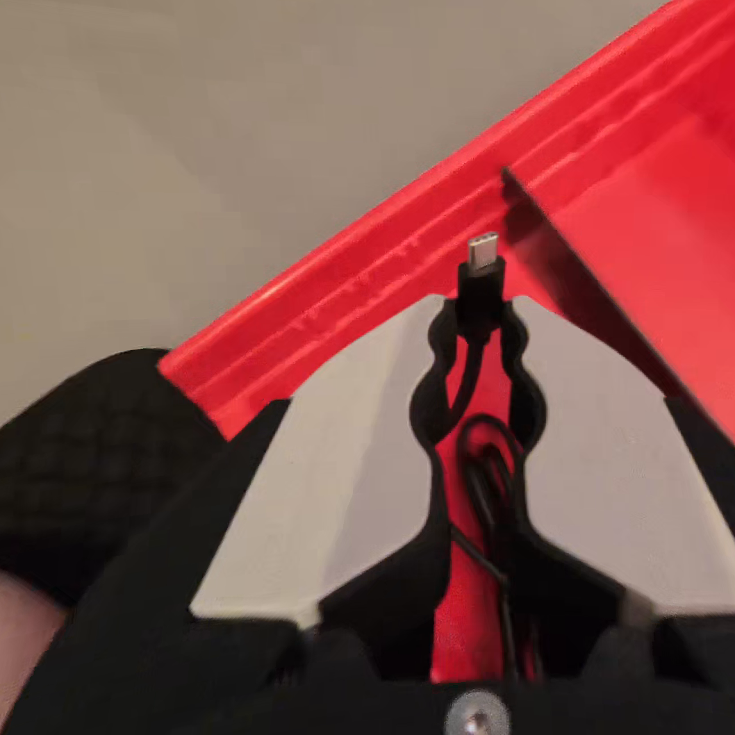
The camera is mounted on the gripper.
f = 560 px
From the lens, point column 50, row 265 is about 330 mm away.
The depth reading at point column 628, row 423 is 84 mm.
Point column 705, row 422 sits 82 mm from the camera.
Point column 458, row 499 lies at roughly 267 mm from the camera.
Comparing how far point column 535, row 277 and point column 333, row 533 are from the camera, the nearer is point column 333, row 533.
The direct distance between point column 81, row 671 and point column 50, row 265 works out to 304 mm.
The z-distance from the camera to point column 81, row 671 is 68 mm.
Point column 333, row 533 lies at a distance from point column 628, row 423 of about 48 mm.
